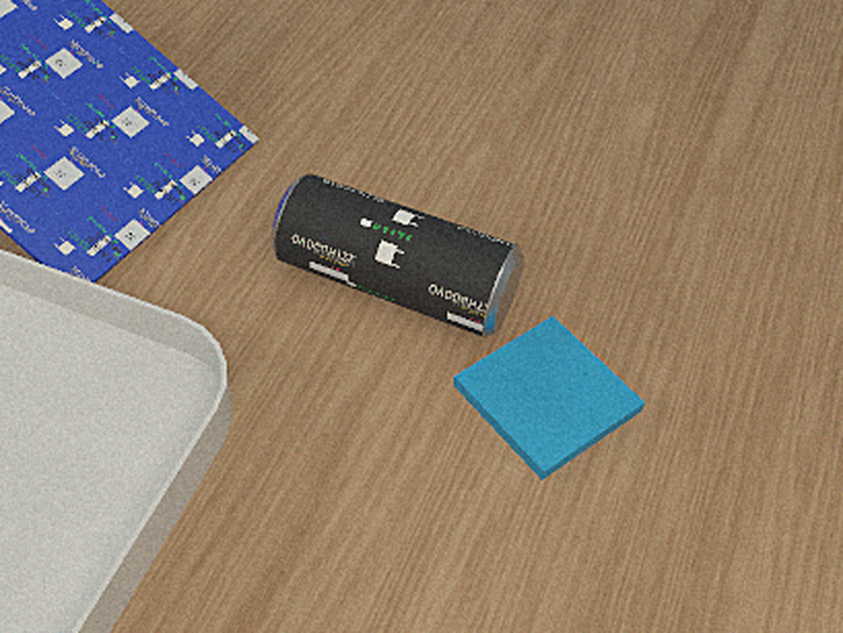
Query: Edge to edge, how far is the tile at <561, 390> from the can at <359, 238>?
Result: about 0.8 cm
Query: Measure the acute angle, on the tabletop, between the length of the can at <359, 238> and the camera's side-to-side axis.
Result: about 23°
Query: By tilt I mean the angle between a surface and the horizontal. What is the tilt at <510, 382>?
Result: about 0°
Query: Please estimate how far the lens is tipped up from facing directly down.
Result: about 39°
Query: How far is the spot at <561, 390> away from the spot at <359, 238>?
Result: about 13.3 cm
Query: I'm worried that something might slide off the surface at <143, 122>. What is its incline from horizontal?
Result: about 22°
